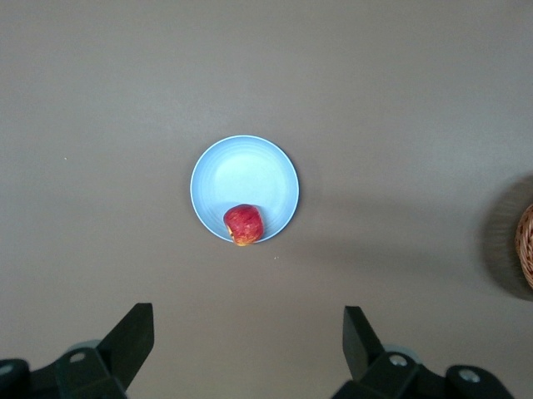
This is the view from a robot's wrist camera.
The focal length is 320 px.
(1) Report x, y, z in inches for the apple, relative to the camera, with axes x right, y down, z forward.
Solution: [-1.7, 1.2, 21.7]
